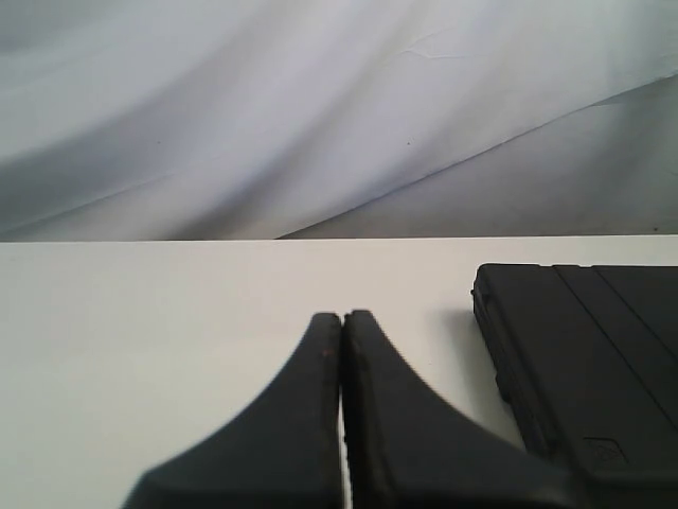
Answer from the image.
How far are the table at column 160, row 298 and the surface at column 607, row 174 from each other? Report lengths in cm. No need to be exact. Just the number.
82
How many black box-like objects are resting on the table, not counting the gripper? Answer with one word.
One
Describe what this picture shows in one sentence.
A dark gripper reaches over a plain, pale tabletop with a black, grooved, box-like object at the right and a draped whitish sheet behind it.
